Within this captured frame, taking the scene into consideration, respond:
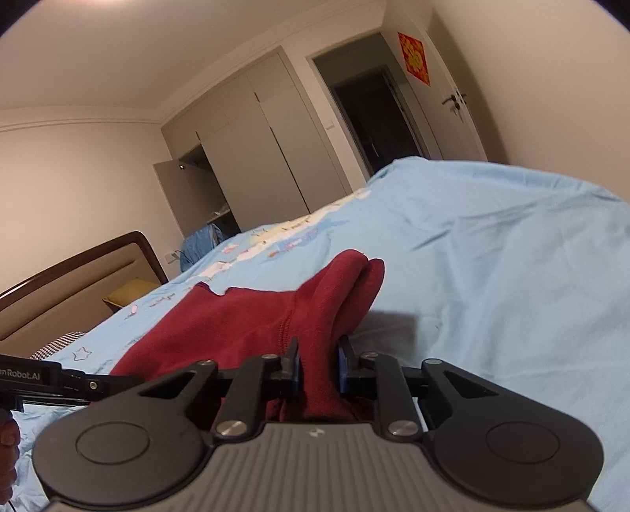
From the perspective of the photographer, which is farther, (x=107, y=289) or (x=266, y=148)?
(x=266, y=148)

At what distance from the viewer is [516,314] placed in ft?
0.51

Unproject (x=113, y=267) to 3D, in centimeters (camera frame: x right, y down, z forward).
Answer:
(-161.5, -5.9, 187.2)

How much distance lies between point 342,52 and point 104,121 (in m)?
2.77

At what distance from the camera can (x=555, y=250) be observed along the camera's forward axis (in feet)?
0.60

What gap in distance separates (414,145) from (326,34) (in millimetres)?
2291

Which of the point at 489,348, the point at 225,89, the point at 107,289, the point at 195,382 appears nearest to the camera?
the point at 195,382

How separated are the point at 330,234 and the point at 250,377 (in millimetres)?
616

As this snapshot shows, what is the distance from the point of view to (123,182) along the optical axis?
7.931 ft

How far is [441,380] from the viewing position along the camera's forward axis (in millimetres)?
76

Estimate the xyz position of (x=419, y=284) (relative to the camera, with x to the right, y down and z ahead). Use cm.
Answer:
(9.6, 0.9, 26.8)

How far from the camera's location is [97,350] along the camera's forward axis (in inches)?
30.16

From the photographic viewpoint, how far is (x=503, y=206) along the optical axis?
1.024 ft

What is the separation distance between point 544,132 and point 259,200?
2824 mm

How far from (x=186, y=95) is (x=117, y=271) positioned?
2.40 metres

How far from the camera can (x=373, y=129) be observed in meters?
4.02

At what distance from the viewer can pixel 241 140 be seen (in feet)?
9.65

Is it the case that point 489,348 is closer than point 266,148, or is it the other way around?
point 489,348

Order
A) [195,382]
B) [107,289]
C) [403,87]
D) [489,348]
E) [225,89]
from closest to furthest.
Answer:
1. [195,382]
2. [489,348]
3. [107,289]
4. [225,89]
5. [403,87]

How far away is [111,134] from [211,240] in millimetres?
1758

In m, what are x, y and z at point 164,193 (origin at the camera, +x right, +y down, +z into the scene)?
(-1.773, -0.929, 2.912)

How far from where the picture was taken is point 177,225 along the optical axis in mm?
3002

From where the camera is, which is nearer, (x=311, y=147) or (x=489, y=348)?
(x=489, y=348)
